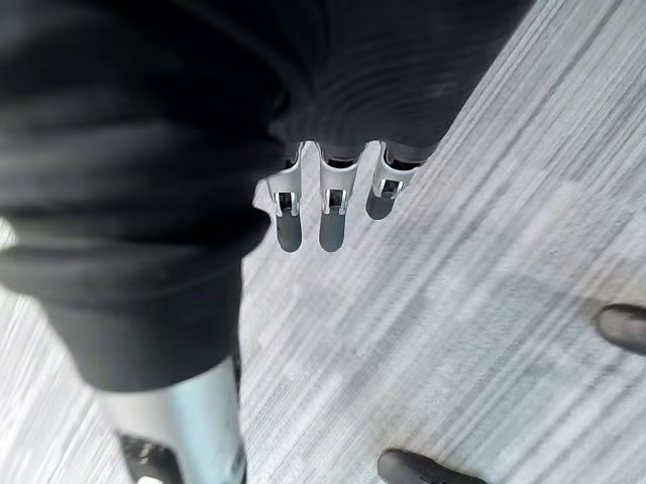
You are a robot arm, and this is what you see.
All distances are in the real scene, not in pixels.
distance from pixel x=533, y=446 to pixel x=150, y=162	0.587 meters
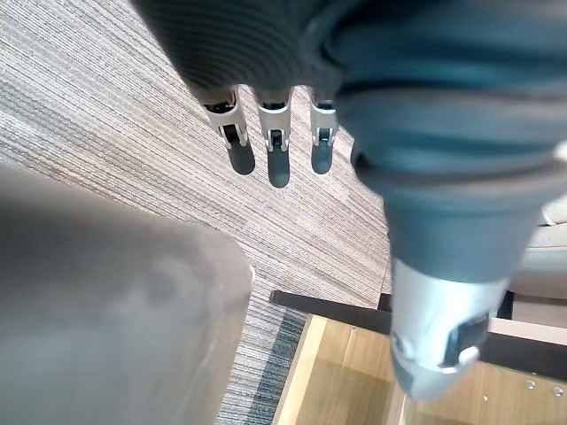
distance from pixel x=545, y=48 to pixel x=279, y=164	0.133 meters
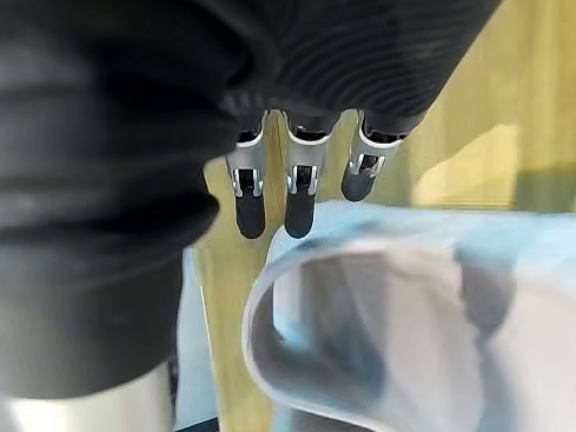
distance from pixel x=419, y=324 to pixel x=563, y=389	0.048 meters
